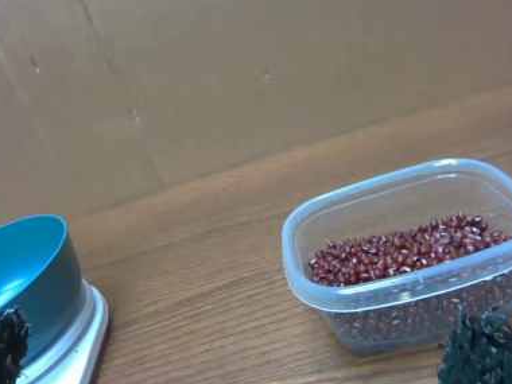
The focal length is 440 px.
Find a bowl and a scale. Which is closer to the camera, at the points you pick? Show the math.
Bowl: at (388, 313), depth ≈ 26.0 cm
Scale: at (53, 383), depth ≈ 33.8 cm
Depths: 26.0 < 33.8
Answer: bowl
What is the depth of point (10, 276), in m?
0.439
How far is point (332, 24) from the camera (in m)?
0.561
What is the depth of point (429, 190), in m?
0.342
